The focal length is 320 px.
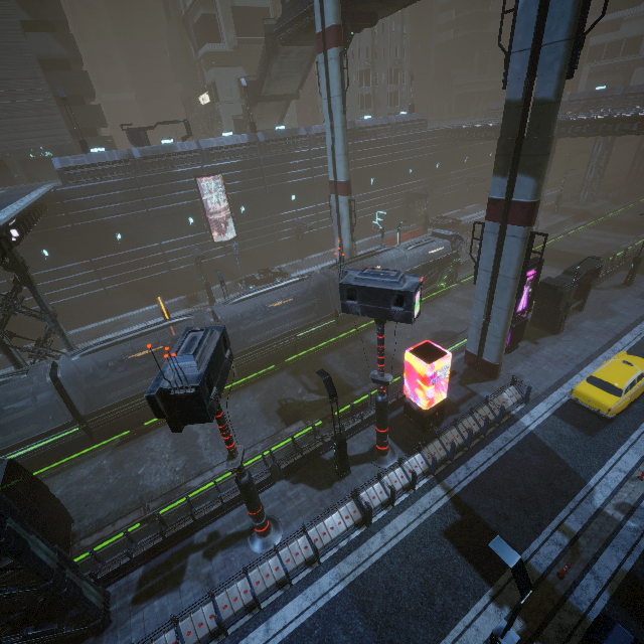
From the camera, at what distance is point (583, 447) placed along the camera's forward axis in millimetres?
14953

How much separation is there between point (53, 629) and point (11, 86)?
4250 centimetres

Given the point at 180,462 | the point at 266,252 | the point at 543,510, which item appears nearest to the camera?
the point at 543,510

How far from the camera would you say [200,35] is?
44781 millimetres

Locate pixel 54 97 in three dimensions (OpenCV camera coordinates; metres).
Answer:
(-28.18, -23.73, 33.97)

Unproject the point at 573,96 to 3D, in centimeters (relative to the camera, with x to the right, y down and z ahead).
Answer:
(3370, -3032, 4322)

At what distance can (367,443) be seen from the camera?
16.4 meters

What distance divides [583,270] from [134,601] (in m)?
29.8

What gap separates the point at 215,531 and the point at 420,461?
931 centimetres

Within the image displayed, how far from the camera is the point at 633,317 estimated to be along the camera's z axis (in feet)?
75.3

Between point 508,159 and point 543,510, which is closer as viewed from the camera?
point 543,510

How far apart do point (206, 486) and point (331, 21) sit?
27.8 metres

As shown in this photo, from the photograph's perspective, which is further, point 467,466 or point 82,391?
point 82,391

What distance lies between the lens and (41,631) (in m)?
9.80

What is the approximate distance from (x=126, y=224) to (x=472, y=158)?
1923 inches

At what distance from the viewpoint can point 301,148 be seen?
3559 cm

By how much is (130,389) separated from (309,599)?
13.8 metres

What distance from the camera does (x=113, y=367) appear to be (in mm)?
18750

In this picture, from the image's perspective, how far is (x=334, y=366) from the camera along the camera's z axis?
77.3 feet

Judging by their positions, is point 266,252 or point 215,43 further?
point 215,43

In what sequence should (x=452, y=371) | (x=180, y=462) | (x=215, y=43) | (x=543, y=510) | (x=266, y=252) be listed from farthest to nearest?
(x=215, y=43)
(x=266, y=252)
(x=452, y=371)
(x=180, y=462)
(x=543, y=510)

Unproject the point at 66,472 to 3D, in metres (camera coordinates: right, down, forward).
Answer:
(-14.40, 8.49, 18.17)

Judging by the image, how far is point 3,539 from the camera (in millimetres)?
8047
